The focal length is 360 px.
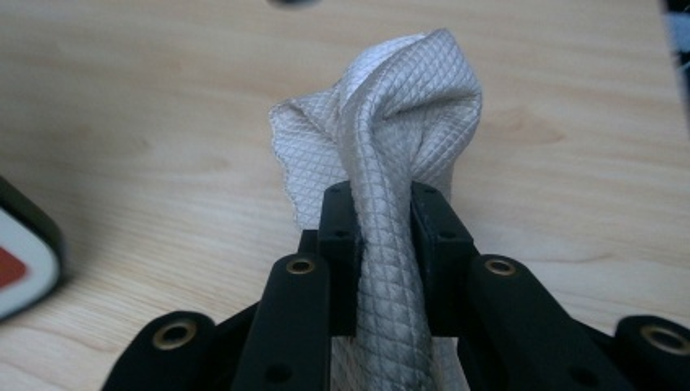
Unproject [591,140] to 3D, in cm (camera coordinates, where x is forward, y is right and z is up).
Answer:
(18.0, 12.7, 2.8)

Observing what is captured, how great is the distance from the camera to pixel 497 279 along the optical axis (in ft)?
0.215

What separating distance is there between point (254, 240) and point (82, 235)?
0.276ft

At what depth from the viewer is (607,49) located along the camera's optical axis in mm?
215

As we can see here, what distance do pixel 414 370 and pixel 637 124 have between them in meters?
0.194

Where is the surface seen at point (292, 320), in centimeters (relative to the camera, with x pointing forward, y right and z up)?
(5.6, -0.8, -2.0)

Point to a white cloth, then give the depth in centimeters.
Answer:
(389,123), 10.6 centimeters

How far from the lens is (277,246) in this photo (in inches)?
6.26

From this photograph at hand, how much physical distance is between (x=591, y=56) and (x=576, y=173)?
92 mm

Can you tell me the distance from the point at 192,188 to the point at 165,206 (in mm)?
15

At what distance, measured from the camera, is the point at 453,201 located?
6.56 inches

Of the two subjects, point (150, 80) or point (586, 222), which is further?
point (150, 80)

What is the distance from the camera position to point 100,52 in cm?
23.9

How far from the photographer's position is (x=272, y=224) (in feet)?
0.541

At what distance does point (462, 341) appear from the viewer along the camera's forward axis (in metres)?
0.071

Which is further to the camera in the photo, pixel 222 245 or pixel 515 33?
pixel 515 33

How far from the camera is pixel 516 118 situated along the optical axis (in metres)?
0.191
